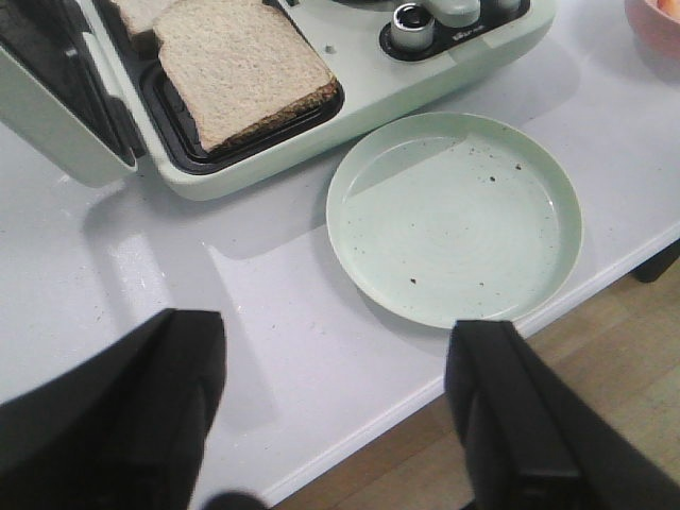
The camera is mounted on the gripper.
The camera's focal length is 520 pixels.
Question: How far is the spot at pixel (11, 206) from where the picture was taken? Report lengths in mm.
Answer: 430

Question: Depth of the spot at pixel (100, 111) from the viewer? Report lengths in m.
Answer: 0.322

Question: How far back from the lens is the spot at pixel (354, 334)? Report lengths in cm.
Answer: 36.8

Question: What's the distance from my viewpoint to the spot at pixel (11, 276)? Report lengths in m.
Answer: 0.399

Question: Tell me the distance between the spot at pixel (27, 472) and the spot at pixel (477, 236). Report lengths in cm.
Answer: 36.2

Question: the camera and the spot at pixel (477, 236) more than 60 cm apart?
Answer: no

